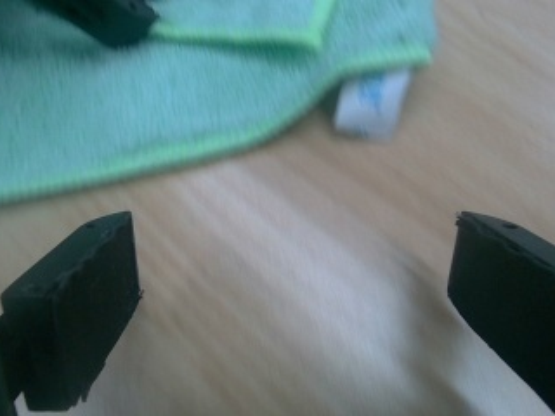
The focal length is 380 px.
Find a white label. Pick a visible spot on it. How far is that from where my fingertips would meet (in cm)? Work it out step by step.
Where the fingertips would meet: pixel (289, 229), depth: about 11.2 cm
White label: pixel (368, 103), depth: about 13.3 cm
Ahead = object depth - fingertip depth = 13.3 - 11.2 = 2.1 cm
Right of the fingertips: about 3.0 cm
Down from the fingertips: about -4.3 cm
Distance = sqrt(ahead^2 + right^2 + down^2) = sqrt(2.1^2 + 3.0^2 + (-4.3)^2) = 5.6 cm
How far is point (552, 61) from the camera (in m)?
0.144
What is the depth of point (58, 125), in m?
0.137
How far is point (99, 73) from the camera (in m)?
0.146
